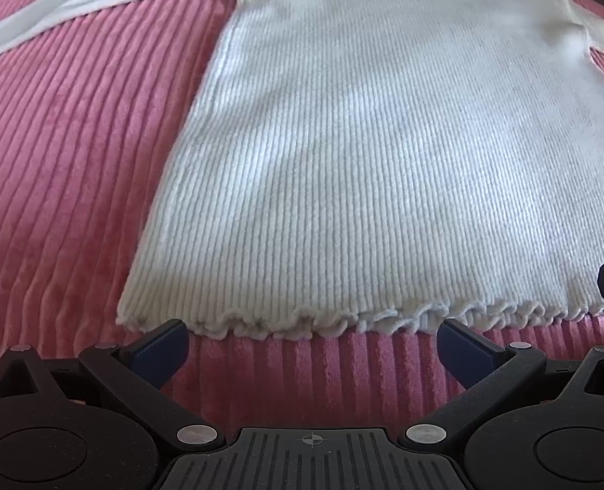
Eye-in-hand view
- which is deeper the pink ribbed bedspread @ column 23, row 197 or point column 102, row 418
= pink ribbed bedspread @ column 23, row 197
- Distance between the pink ribbed bedspread @ column 23, row 197 and the white ribbed long-sleeved sweater @ column 392, row 134 please
Use centimeters. No need to be exact. Digits only.
= 24
- Which object has the greater depth, point column 51, row 50 or the white ribbed long-sleeved sweater @ column 392, row 134?
= point column 51, row 50
